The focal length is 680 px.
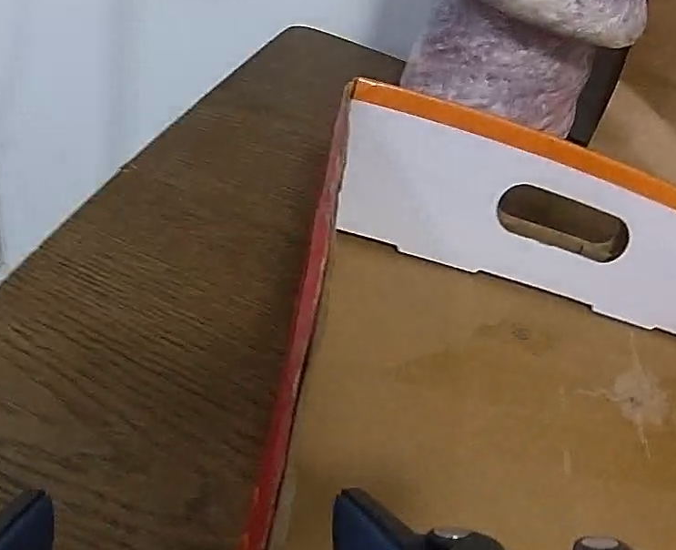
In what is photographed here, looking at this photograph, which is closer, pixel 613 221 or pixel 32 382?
pixel 32 382

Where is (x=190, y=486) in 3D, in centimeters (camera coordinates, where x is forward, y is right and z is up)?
(20.7, -4.6, -6.8)

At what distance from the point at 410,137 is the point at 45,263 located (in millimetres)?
160

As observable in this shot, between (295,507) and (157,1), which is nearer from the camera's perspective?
(295,507)

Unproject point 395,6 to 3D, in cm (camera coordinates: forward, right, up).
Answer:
(47.1, 4.8, 19.5)

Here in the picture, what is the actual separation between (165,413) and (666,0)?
36.1cm

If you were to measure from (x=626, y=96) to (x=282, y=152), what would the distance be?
223mm

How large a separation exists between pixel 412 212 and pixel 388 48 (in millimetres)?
236

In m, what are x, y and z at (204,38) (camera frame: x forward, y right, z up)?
(0.539, -0.105, 0.199)

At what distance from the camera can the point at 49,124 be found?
65.4cm

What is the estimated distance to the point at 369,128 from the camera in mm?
285

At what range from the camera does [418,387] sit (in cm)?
25.9

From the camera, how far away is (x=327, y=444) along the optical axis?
23.0 centimetres

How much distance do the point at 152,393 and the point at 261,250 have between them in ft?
0.29

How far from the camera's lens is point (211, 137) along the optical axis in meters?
0.34

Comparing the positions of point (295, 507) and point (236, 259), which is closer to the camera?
point (295, 507)

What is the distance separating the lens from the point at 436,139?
28.5 cm

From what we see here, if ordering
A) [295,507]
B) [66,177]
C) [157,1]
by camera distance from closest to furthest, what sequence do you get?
[295,507] → [157,1] → [66,177]

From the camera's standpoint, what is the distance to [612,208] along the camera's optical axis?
0.30 metres

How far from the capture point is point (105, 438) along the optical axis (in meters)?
0.21

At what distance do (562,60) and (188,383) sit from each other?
0.27 m

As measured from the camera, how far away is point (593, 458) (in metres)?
0.26

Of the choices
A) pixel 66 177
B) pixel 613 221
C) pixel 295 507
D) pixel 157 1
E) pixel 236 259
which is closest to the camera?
pixel 295 507
